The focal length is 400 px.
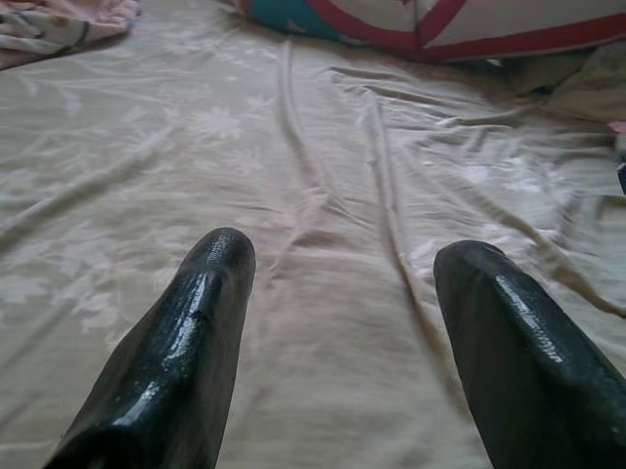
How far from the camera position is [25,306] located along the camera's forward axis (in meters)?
0.316

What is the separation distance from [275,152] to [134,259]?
0.802 ft

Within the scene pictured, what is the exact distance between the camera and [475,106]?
0.745 meters

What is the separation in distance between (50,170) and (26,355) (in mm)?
243

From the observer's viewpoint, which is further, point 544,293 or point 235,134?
point 235,134

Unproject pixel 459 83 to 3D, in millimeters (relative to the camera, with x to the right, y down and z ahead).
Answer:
(295, -307, 810)

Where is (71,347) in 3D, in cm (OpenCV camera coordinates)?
(-18.5, 8.7, 29.6)

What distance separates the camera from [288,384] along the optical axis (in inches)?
11.60

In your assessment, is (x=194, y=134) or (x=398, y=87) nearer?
(x=194, y=134)

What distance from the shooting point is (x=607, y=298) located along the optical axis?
1.322 feet

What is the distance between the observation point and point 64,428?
255 millimetres

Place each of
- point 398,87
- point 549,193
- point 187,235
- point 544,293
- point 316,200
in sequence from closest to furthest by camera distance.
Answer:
point 544,293 → point 187,235 → point 316,200 → point 549,193 → point 398,87

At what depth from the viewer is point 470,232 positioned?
1.500 feet

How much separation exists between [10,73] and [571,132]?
3.087 ft

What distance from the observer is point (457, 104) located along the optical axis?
73.9cm

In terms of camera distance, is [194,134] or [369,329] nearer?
[369,329]

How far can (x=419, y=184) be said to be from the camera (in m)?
0.524

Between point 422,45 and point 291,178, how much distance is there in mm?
541

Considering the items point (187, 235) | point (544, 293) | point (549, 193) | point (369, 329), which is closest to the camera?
point (544, 293)

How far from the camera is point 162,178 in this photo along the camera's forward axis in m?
0.465

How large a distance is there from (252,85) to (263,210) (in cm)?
33.9

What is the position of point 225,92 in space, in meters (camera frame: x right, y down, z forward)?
(-0.151, -0.233, 0.655)

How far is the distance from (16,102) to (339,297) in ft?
1.734
